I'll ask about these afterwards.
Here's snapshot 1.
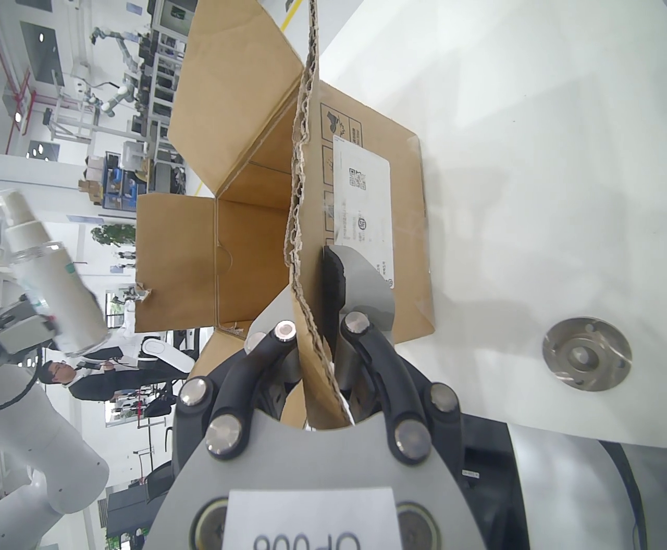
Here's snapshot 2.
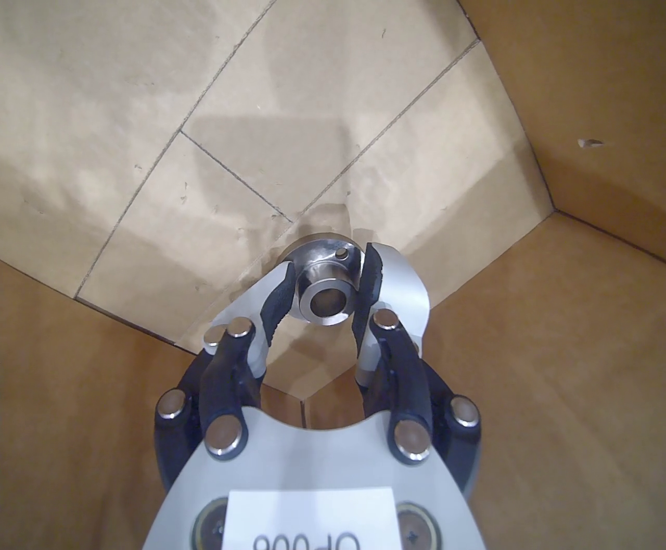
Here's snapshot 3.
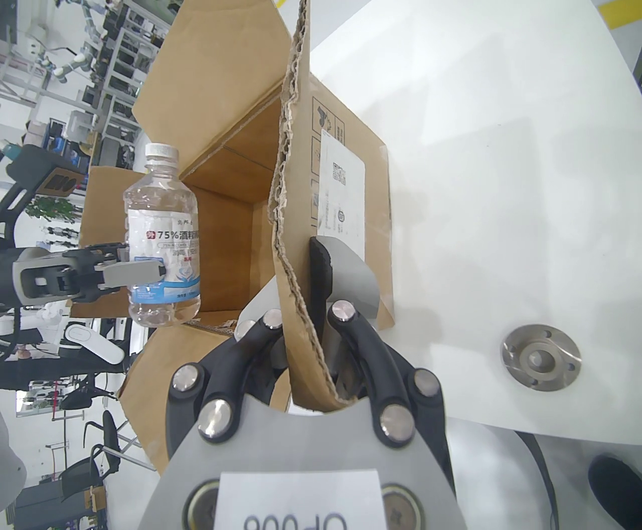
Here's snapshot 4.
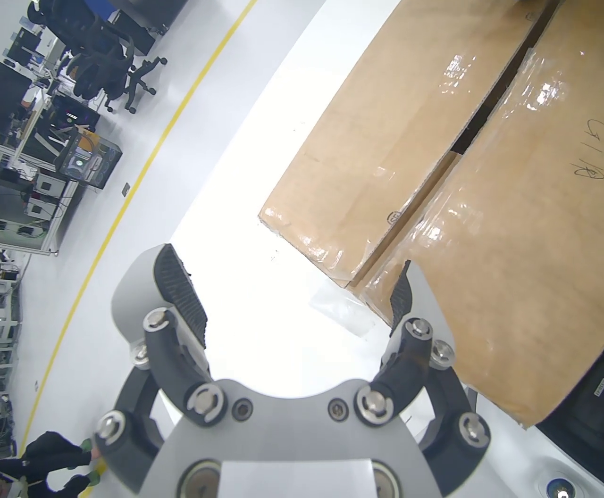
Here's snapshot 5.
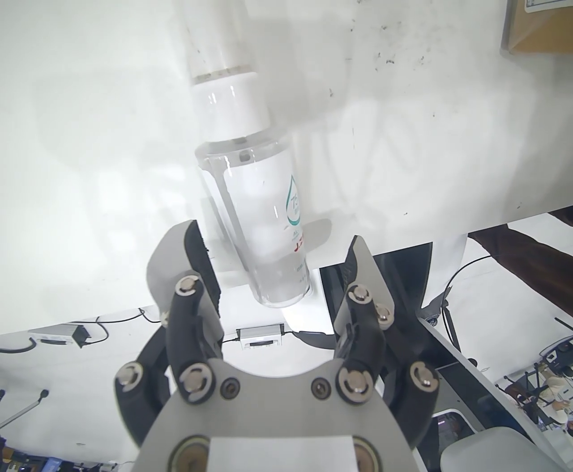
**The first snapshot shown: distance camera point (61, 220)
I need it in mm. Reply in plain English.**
4626 mm from the camera.

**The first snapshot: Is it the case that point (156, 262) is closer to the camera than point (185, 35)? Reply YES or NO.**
YES

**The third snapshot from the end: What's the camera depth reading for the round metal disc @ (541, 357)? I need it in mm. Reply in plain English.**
Around 186 mm.

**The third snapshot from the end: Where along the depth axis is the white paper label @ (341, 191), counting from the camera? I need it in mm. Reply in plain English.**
That's 200 mm.

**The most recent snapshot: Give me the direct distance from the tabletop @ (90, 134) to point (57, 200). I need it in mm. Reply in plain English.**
Around 47 mm.

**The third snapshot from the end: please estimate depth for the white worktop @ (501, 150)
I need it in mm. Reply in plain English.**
Around 226 mm.

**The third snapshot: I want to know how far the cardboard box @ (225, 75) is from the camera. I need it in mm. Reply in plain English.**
240 mm from the camera.

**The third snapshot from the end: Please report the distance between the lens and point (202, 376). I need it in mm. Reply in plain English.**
Around 70 mm.

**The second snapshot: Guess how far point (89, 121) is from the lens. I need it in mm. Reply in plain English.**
Maybe 88 mm.

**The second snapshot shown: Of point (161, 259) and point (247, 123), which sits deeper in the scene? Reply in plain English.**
Farther: point (161, 259)

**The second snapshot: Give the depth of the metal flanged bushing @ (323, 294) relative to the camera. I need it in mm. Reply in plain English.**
Maybe 122 mm.

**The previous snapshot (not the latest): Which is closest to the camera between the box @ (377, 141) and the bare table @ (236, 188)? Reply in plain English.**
The box, it seems.

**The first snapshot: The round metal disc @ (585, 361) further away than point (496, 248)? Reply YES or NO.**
NO

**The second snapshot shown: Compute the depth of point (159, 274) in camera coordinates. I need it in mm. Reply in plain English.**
About 125 mm from the camera.

